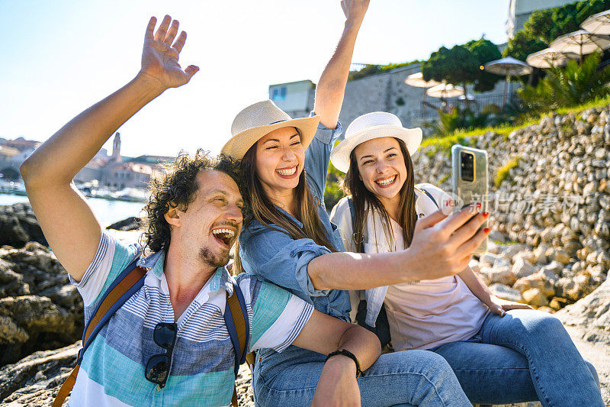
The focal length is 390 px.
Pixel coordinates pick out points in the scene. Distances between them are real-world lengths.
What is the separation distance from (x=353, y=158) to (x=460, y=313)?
1.22m

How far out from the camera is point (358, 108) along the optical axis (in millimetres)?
29016

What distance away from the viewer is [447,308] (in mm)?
2312

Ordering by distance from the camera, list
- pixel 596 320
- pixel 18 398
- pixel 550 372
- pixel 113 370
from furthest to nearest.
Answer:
pixel 596 320, pixel 18 398, pixel 550 372, pixel 113 370

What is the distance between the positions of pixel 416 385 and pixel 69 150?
1659mm

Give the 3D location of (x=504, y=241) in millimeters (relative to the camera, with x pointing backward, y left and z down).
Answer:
(-9445, -4880, 933)

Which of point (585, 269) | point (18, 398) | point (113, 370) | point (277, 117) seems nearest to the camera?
point (113, 370)

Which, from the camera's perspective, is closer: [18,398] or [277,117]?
[277,117]

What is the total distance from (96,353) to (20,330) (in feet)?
9.62

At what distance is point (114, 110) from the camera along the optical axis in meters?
1.51

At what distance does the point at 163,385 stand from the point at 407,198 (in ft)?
5.81

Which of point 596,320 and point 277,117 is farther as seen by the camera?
point 596,320

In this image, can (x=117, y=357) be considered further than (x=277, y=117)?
No

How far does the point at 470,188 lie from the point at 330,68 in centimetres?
164

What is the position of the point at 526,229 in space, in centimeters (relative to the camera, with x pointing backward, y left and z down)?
(-873, -501, 59)

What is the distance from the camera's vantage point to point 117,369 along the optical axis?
151 cm

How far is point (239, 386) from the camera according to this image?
292 cm

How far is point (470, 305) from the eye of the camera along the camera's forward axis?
235 cm

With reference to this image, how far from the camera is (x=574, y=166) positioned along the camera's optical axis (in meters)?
7.87

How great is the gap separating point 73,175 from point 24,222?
8.99 meters

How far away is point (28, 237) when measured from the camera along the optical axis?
8.05 metres

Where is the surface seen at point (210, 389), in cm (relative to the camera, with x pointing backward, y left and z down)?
(-161, 39, 77)

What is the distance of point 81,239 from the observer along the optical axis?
161 centimetres
